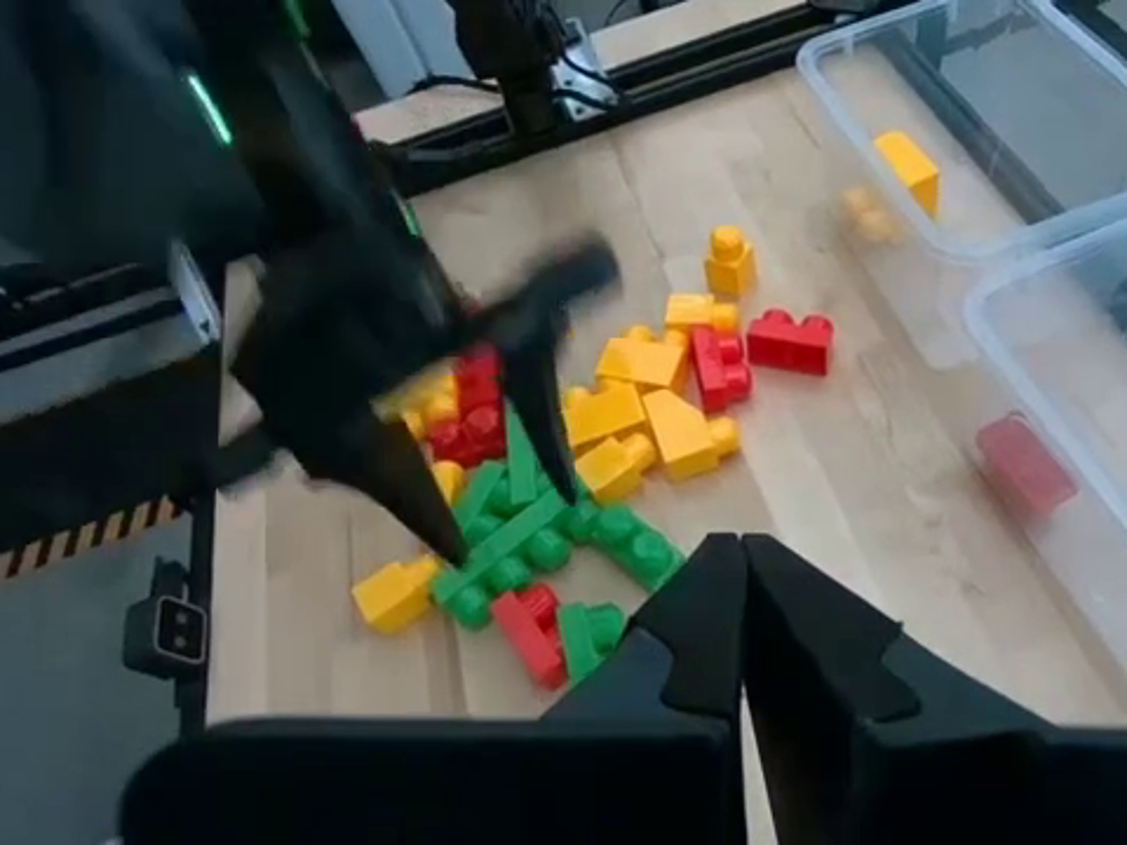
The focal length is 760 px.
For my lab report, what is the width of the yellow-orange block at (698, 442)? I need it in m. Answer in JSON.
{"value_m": 0.052}
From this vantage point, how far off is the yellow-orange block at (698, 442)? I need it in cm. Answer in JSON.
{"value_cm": 54.5}
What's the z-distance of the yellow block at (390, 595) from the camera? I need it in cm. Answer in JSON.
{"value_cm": 51.8}
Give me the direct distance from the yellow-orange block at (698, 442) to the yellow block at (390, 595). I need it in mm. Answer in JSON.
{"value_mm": 238}
